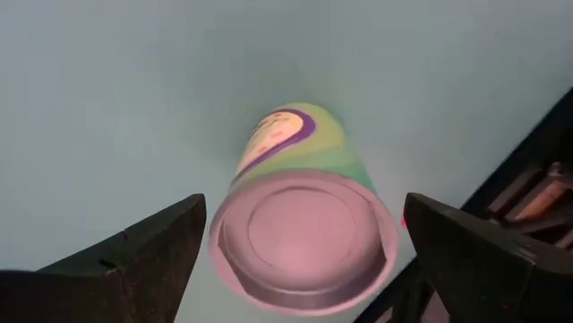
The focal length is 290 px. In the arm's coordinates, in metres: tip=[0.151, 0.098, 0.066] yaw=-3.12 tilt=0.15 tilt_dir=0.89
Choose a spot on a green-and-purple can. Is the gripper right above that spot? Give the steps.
Green-and-purple can: at (300, 228)
Where the gripper would land: (313, 209)
Gap right in the image ≈ -0.004 m
Gap up in the image ≈ -0.003 m
Image right, in the arm's axes = (cos(yaw), sin(yaw)) = (cos(-3.12), sin(-3.12)) = (-1.000, -0.022)
Image up, in the arm's axes = (-sin(yaw), cos(yaw)) = (0.022, -1.000)
Move = gap right * image right + gap up * image up = -0.004 * (-1.000, -0.022) + (-0.003) * (0.022, -1.000) = (0.004, 0.003) m
New position = tip + move = (0.151, 0.098) + (0.004, 0.003) = (0.155, 0.101) m
Length of the move = sqrt(0.004^2 + 0.003^2) = 0.005 m
Lined up (within 0.02 m)? 0.005 < 0.02, so yes
